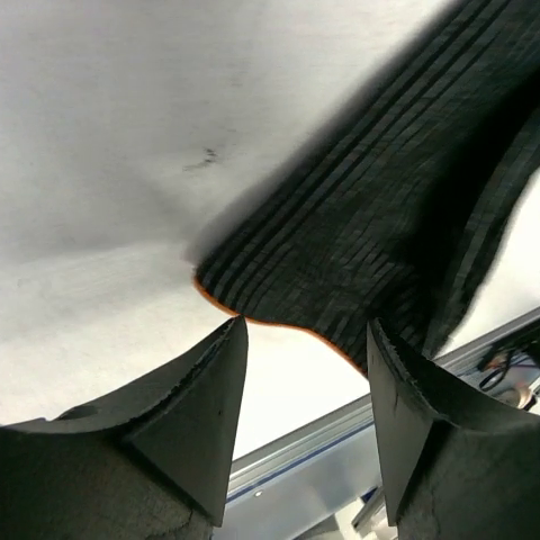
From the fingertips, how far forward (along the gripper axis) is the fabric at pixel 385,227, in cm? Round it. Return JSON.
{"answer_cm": 6}
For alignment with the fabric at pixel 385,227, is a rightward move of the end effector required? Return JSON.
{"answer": true}
